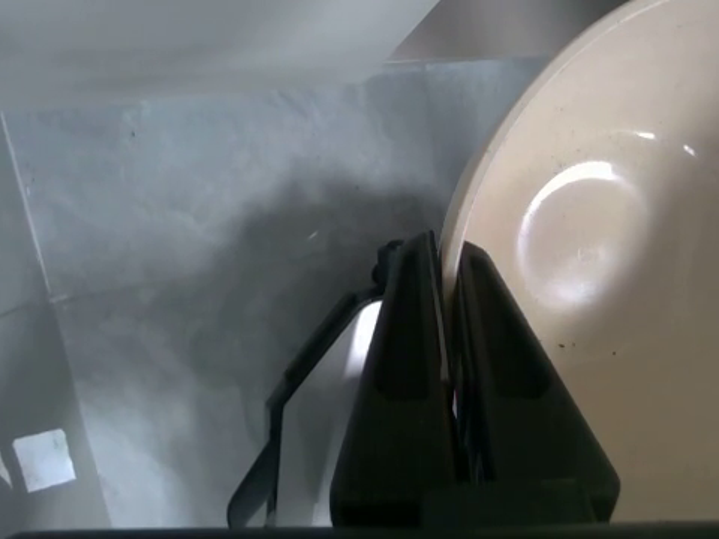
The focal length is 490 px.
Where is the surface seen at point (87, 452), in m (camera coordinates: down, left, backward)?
(0.237, 0.349, -0.656)

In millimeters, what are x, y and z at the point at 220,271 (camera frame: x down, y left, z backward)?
(3, 180, -661)

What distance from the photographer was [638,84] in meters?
0.129

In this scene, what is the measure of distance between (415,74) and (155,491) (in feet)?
2.255

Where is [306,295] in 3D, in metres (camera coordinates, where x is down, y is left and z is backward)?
(0.037, 0.073, -0.695)

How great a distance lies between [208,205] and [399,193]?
10.14 inches

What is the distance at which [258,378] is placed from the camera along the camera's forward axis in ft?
2.314

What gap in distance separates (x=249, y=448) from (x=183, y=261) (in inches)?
11.49

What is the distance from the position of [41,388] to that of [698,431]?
642 mm

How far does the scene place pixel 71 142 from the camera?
1.950 ft

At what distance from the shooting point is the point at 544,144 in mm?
137

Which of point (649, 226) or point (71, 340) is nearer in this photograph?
point (649, 226)

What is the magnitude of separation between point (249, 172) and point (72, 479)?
1.401ft

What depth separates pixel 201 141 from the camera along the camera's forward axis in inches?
24.71

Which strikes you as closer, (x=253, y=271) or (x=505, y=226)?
(x=505, y=226)

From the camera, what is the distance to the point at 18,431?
1.693 ft

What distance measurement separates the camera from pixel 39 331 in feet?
1.938

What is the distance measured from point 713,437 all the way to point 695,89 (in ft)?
0.359

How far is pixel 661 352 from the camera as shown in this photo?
0.159m

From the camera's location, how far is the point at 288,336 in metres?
0.703
